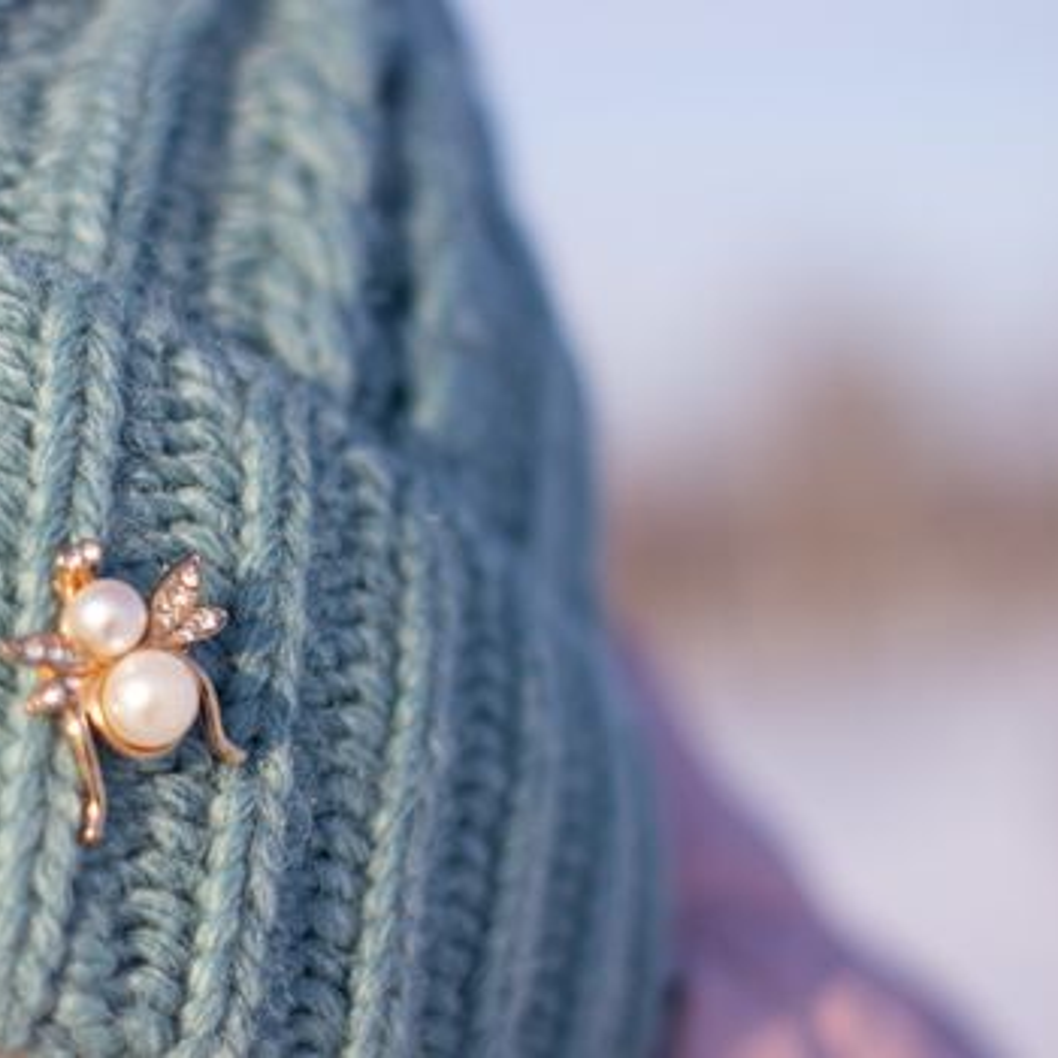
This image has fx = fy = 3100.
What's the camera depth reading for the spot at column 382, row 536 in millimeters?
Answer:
Approx. 311 millimeters
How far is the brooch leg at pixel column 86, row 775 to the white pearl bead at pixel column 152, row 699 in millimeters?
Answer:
Approx. 9 millimeters
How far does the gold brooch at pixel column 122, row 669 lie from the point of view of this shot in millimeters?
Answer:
Approx. 281 millimeters
